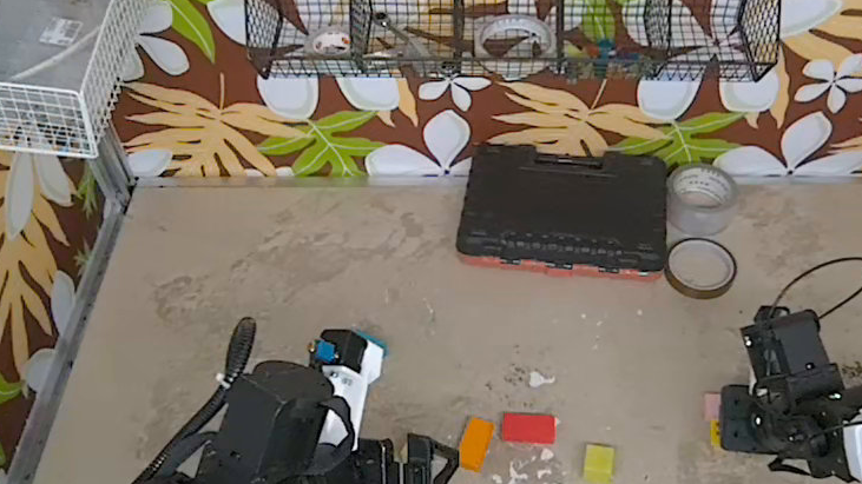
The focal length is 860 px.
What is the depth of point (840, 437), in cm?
66.4
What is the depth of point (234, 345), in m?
0.603
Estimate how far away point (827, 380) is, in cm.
74.3
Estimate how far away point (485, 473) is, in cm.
94.7
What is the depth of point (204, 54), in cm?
109.8
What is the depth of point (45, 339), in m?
1.076
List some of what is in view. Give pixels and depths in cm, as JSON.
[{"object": "black tool case", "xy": [524, 207], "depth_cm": 114.9}, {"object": "clear glass jar", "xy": [698, 198], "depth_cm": 120.2}, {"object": "white tape roll in basket", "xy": [502, 33], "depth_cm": 100.2}, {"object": "white wire basket", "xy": [25, 33], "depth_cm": 87.8}, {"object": "brown tape roll", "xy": [696, 267], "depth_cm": 112.0}]
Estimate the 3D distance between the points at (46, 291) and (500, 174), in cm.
59.9
